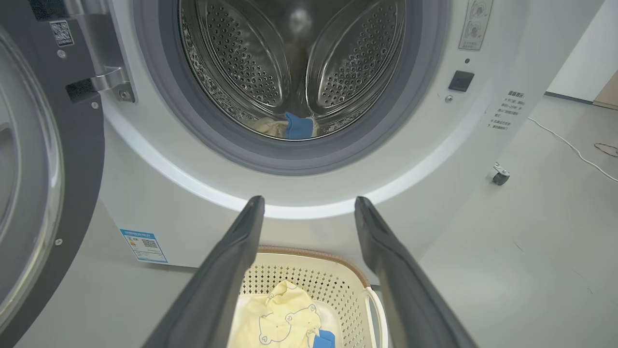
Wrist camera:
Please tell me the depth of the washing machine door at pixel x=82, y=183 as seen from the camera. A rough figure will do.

24 cm

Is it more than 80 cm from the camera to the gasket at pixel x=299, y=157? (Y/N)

N

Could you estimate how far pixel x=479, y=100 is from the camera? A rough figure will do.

27 cm

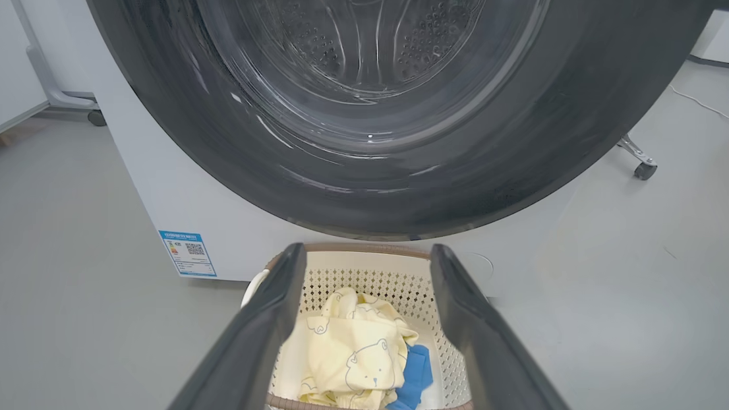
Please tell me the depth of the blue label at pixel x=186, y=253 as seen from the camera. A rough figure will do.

51 cm

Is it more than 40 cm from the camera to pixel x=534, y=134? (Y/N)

N

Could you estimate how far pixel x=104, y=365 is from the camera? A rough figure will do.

46 cm

